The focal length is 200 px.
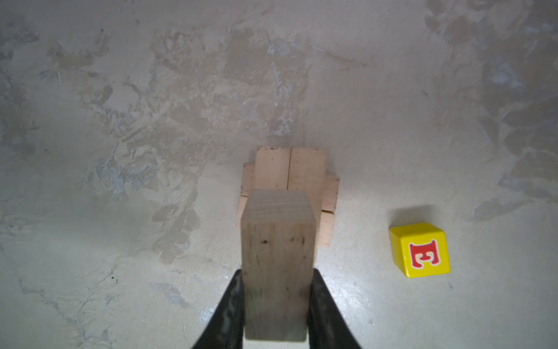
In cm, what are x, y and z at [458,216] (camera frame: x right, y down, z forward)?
(13.9, 3.2, 14.9)

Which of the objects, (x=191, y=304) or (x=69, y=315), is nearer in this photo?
(x=191, y=304)

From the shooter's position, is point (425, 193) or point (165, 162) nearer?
point (425, 193)

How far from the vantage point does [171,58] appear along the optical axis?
0.176 meters

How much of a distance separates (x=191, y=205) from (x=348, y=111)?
0.156 meters

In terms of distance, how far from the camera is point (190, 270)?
0.604 ft

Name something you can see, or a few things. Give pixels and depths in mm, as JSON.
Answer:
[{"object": "upright tan oblong block", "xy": [276, 272], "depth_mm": 79}, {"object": "tower", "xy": [289, 169], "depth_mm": 137}]

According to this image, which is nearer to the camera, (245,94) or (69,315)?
(245,94)

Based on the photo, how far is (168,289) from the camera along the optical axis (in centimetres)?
18.9

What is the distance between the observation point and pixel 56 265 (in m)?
0.207

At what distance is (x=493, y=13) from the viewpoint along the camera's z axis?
139 millimetres

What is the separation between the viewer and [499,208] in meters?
0.145

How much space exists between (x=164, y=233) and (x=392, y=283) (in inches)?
8.01

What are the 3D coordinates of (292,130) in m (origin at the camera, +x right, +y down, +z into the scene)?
(0.014, -0.031, 0.164)

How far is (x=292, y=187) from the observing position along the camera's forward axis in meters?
0.137

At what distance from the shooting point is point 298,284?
8.0 centimetres

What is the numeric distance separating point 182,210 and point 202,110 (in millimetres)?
87

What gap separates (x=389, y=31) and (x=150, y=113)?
0.691 feet
